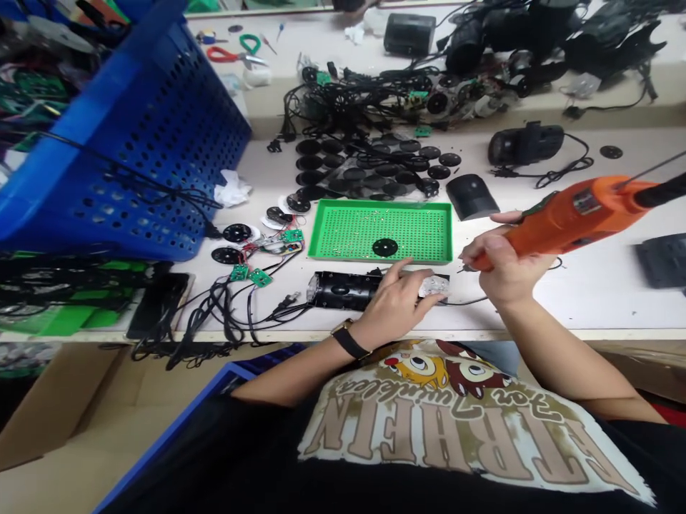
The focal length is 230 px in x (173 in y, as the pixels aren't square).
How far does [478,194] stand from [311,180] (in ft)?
1.09

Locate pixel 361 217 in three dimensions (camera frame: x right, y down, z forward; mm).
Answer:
(37, -100, 442)

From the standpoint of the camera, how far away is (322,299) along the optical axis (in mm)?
384

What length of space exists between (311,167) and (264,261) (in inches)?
11.02

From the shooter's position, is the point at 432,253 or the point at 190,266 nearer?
the point at 432,253

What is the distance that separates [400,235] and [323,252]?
0.14m

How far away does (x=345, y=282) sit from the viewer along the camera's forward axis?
15.80 inches

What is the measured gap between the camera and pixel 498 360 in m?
0.40

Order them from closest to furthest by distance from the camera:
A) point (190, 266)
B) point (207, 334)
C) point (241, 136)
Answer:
point (207, 334)
point (190, 266)
point (241, 136)

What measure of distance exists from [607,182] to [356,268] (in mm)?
339

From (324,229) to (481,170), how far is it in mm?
360

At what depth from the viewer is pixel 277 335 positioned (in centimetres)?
40.4

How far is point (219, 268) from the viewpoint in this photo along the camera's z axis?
0.48m

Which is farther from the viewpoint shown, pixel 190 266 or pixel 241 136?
pixel 241 136

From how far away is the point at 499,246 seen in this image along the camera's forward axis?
16.8cm

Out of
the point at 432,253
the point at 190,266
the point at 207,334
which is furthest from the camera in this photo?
the point at 190,266

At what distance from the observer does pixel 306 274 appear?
0.43m

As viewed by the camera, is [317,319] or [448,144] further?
[448,144]

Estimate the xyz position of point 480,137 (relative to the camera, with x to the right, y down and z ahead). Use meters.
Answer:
(0.298, -0.345, 0.459)

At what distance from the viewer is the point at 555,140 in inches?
14.10

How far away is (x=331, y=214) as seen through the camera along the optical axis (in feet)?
1.50

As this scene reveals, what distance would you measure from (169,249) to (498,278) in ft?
1.61

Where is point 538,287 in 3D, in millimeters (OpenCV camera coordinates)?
(340, 72, 344)
